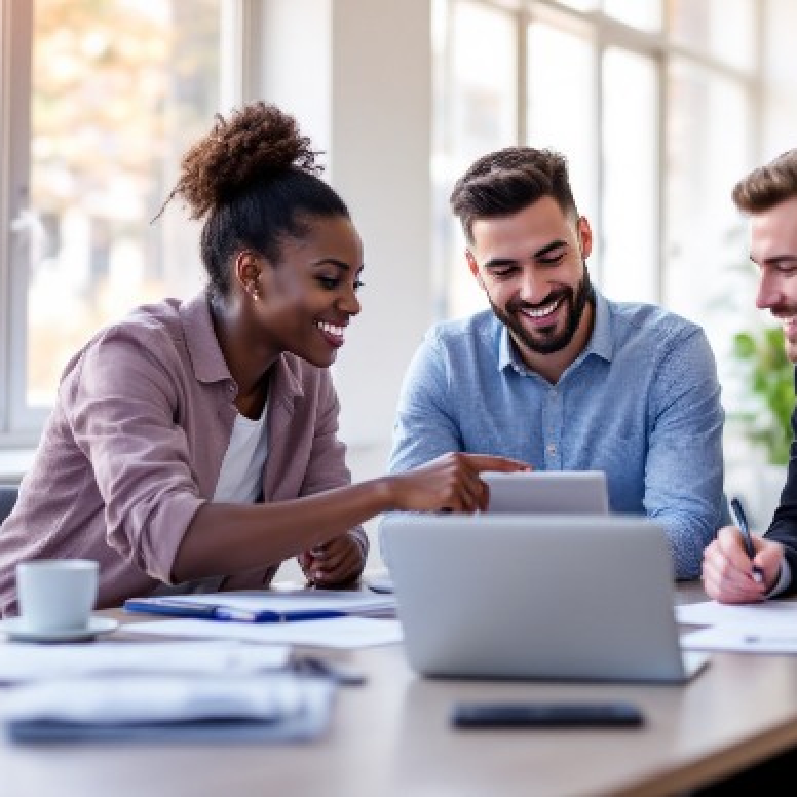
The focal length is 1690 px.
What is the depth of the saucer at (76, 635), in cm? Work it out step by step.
Endpoints: (1, 630), (118, 628)
True span ≈ 12.0 cm
Span in the image = sqrt((118 - 1)^2 + (630 - 628)^2) = 117 px
Depth = focal length * true span / span in the image = 1690 * 12.0 / 117 = 173.3 cm
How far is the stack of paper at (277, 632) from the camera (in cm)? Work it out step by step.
Endpoints: (120, 632), (402, 632)
True span ≈ 30.7 cm
Span in the image = 402 - 120 = 282 px
Depth = focal length * true span / span in the image = 1690 * 30.7 / 282 = 184.0 cm
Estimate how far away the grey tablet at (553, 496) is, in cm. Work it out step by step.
Endpoints: (487, 492), (608, 492)
True span ≈ 14.1 cm
Span in the image = 608 - 487 = 121 px
Depth = focal length * true span / span in the image = 1690 * 14.1 / 121 = 196.9 cm
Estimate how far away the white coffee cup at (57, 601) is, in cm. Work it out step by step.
Endpoints: (16, 591), (98, 591)
True span ≈ 8.4 cm
Span in the image = 98 - 16 = 82 px
Depth = focal length * true span / span in the image = 1690 * 8.4 / 82 = 173.1 cm
